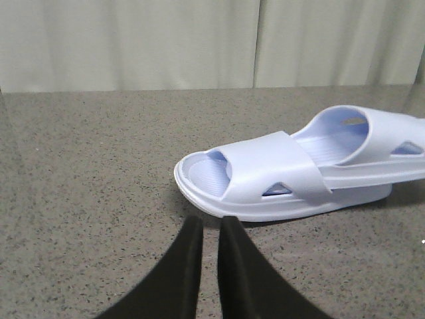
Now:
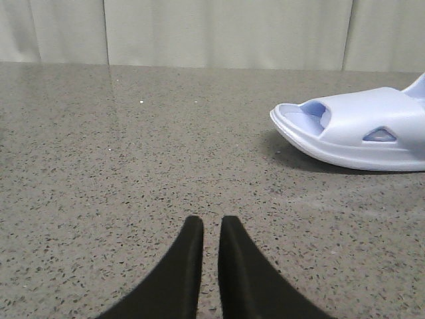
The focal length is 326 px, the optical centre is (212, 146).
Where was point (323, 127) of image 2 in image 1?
[228, 179]
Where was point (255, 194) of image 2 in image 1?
hidden
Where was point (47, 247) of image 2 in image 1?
out of view
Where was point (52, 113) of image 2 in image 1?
out of view
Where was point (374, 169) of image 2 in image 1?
[275, 220]
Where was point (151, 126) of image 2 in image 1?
[47, 186]
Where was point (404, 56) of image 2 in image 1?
[308, 69]
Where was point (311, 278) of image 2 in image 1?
out of view
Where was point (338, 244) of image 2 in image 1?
out of view
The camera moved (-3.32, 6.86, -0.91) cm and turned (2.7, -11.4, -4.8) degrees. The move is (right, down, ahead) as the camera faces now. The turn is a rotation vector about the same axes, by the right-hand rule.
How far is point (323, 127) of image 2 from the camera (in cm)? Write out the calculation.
Match in image 1: (228, 179)
Lens distortion: small
With the camera's turn undone = (228, 179) rotated by (-2.7, 11.4, 4.8) degrees = (291, 200)
Parallax in y = 200 - 127 = 73 px
Pixels from centre = 200 - 146 = 54 px
Depth = (focal length * move down - pixels from centre * move ahead) / parallax = (326 * 6.86 - 54 * (-0.91)) / 73 = (2236.36 - (-49.14)) / 73 = 2285.5 / 73 = 31.3 cm
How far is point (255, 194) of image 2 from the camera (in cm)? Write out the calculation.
Match in image 1: hidden, so can't triangulate
Depth ~ 26.3 cm
